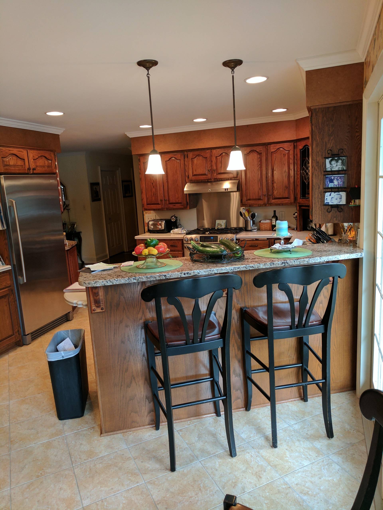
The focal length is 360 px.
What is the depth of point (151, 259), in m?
2.330
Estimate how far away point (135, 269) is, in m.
2.340
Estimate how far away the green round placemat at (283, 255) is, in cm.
244.5
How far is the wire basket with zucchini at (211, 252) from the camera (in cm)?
238.7
